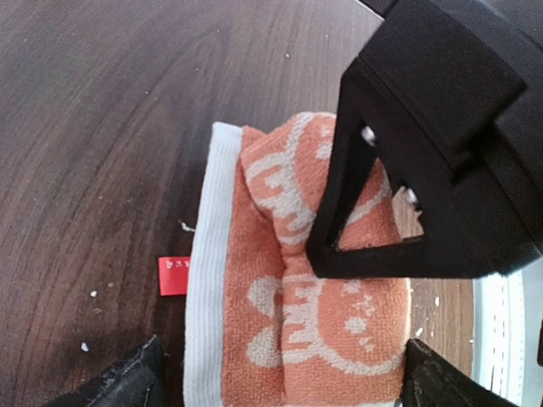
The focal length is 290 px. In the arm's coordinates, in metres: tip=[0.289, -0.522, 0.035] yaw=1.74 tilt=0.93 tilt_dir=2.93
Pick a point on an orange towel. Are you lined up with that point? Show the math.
Orange towel: pixel (310, 341)
Going straight down, the gripper lands at: (282, 359)
Error right in the image ≈ 0.007 m
Error up in the image ≈ 0.008 m
Image right, in the arm's axes = (cos(yaw), sin(yaw)) = (cos(1.74), sin(1.74)) = (-0.168, 0.986)
Image up, in the arm's axes = (-sin(yaw), cos(yaw)) = (-0.986, -0.168)
Move = error right * image right + error up * image up = 0.007 * (-0.168, 0.986) + 0.008 * (-0.986, -0.168) = (-0.009, 0.006) m
Goal = tip + move = (0.289, -0.522) + (-0.009, 0.006) = (0.280, -0.516) m
Length of the move = sqrt((-0.009)^2 + 0.006^2) = 0.011 m
Lined up (within 0.02 m)? 0.011 < 0.02, so yes
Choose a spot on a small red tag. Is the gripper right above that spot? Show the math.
Small red tag: pixel (172, 267)
Going straight down, the gripper lands at: (282, 359)
Error right in the image ≈ -0.040 m
Error up in the image ≈ 0.035 m
Image right, in the arm's axes = (cos(yaw), sin(yaw)) = (cos(1.74), sin(1.74)) = (-0.168, 0.986)
Image up, in the arm's axes = (-sin(yaw), cos(yaw)) = (-0.986, -0.168)
Move = error right * image right + error up * image up = -0.040 * (-0.168, 0.986) + 0.035 * (-0.986, -0.168) = (-0.028, -0.045) m
Goal = tip + move = (0.289, -0.522) + (-0.028, -0.045) = (0.261, -0.567) m
Length of the move = sqrt((-0.028)^2 + (-0.045)^2) = 0.053 m
Lined up (within 0.02 m)? 0.053 >= 0.02, so no
